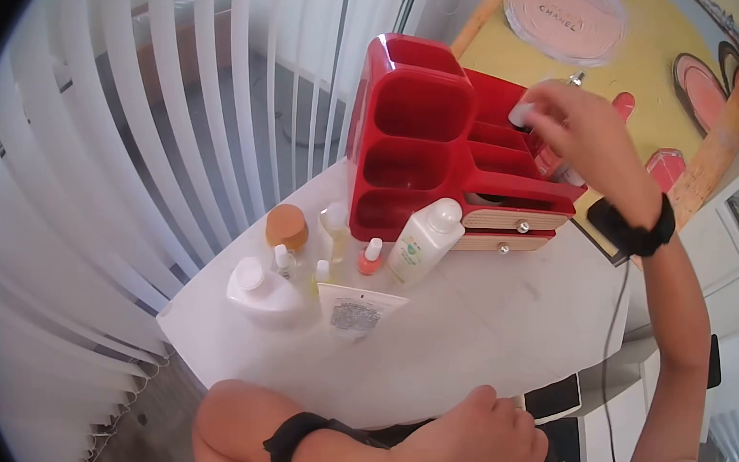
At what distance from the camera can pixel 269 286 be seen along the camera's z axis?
0.245 metres

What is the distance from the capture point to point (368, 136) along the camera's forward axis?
1.042 feet

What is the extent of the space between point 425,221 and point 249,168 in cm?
62.8

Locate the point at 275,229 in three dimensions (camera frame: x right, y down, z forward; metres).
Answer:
(-0.120, -0.002, 0.361)

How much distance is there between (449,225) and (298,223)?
186mm

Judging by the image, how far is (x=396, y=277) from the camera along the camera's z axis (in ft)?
1.306

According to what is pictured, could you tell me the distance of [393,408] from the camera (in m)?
0.320

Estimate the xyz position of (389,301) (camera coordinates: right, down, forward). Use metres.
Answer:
(0.016, 0.059, 0.242)

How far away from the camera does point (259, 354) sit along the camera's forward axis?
31.5cm

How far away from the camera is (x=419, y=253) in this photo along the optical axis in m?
0.328

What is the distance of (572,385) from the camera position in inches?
20.21

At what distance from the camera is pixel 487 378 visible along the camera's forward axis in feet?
1.195

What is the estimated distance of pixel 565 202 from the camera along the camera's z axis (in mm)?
399

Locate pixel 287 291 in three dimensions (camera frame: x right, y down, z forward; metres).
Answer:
(-0.076, 0.054, 0.254)

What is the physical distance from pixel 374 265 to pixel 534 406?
0.497m
